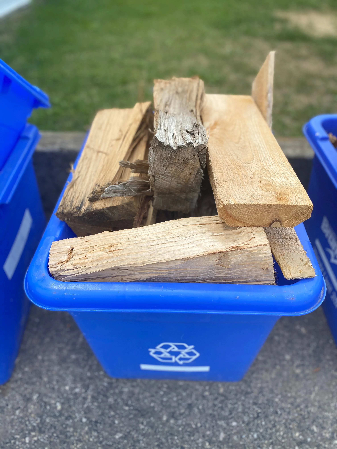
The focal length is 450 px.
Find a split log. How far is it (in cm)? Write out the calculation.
Location: (167, 255)
Edge pixels: (50, 257), (269, 251)
Apparent size = √((269 - 50)² + (257 - 251)²) = 219 px
Actual size ≈ 32.4 cm
Distance from the camera = focal length · actual size / apparent size = 450 · 32.4 / 219 = 66.6 cm
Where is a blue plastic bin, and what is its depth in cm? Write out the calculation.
Location: (173, 317)
Edge pixels: (27, 295), (314, 308)
Apparent size = √((314 - 27)² + (308 - 295)²) = 287 px
Actual size ≈ 46.3 cm
Distance from the camera = focal length · actual size / apparent size = 450 · 46.3 / 287 = 72.6 cm
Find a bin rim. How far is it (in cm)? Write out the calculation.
Location: (168, 292)
Edge pixels: (26, 279), (323, 299)
Apparent size = √((323 - 26)² + (299 - 279)²) = 298 px
Actual size ≈ 43.3 cm
Distance from the camera = focal length · actual size / apparent size = 450 · 43.3 / 298 = 65.4 cm
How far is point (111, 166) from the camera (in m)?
0.81
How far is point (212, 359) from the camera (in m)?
0.85
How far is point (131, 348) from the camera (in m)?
0.83
